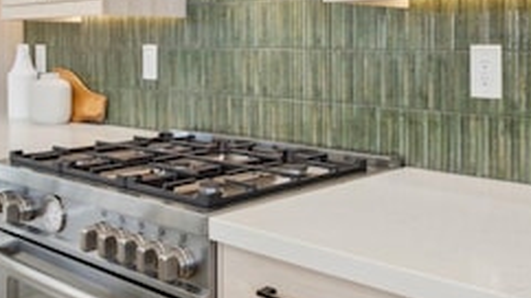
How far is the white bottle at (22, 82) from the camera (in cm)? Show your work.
Endpoints: (27, 43), (14, 121)
Physical size ≈ 33.5 cm
Size in pixels = sqrt((27 - 14)^2 + (121 - 43)^2) = 79 px
Focal length ≈ 700 px
Distance from the camera = focal length * physical size / size in pixels = 700 * 33.5 / 79 = 296.8 cm
